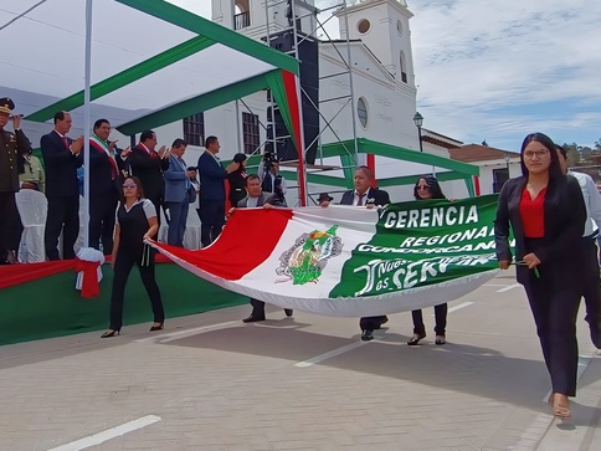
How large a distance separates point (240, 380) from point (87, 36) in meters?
4.35

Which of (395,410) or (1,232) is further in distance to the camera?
(1,232)

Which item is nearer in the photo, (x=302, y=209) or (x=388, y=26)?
(x=302, y=209)

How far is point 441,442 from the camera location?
306 cm

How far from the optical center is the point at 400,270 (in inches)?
187

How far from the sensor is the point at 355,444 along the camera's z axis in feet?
10.0

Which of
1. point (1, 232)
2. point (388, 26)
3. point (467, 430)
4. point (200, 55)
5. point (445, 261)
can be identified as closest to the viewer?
point (467, 430)

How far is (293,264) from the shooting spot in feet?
19.6

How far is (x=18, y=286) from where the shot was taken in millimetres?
5898

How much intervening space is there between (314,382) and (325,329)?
2.15 meters

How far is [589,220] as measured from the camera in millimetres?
4248

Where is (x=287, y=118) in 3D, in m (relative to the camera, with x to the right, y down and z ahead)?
(-0.21, -1.74, 9.27)

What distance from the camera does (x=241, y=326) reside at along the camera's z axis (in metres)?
6.80

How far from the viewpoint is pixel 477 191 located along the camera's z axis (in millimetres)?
25741

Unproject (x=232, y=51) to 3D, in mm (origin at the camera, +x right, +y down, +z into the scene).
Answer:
(-970, -2492, 8157)

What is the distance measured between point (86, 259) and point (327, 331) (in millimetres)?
2768

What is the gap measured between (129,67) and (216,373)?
557cm

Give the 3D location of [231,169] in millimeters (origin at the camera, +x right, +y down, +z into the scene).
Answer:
(-1093, -886, 9025)

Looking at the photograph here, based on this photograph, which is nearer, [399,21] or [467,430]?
[467,430]

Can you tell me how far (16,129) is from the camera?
6.51 m

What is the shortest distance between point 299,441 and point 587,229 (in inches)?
106

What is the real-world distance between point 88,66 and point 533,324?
5.82 m

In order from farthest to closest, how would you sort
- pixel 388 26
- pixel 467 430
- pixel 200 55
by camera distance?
pixel 388 26 > pixel 200 55 > pixel 467 430
